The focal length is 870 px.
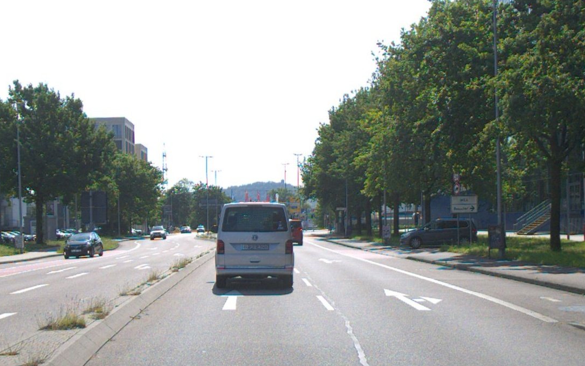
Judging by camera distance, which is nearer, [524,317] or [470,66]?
[524,317]

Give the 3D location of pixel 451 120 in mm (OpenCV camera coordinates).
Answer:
(7244, -2694, 40165)

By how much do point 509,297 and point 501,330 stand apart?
209 inches

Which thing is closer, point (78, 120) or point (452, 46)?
point (452, 46)

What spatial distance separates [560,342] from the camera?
1111cm

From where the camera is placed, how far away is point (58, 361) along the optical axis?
8.34 meters

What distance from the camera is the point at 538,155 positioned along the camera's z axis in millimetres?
40593

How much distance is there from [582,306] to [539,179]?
1029 inches

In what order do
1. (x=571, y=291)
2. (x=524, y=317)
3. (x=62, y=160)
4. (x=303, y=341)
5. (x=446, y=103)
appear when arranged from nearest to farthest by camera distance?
(x=303, y=341)
(x=524, y=317)
(x=571, y=291)
(x=446, y=103)
(x=62, y=160)

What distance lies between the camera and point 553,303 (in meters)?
16.2

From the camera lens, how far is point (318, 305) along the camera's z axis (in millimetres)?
16210

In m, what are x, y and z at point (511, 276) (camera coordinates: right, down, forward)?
(6.02, 2.45, 24.14)

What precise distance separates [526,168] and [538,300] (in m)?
29.6

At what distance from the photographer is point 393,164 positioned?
59.9m

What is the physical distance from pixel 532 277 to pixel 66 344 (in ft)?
51.3

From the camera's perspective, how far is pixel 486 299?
17.0 metres

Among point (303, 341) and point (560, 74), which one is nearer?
point (303, 341)

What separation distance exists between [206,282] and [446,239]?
31.6 meters

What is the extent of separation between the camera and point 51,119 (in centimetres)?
7596

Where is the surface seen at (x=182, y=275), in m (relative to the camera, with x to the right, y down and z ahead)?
(-3.08, 2.46, 24.31)

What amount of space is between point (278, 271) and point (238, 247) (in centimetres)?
105

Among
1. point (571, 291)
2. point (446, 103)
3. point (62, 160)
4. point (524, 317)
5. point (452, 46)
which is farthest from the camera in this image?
point (62, 160)

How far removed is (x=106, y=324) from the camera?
37.8 ft
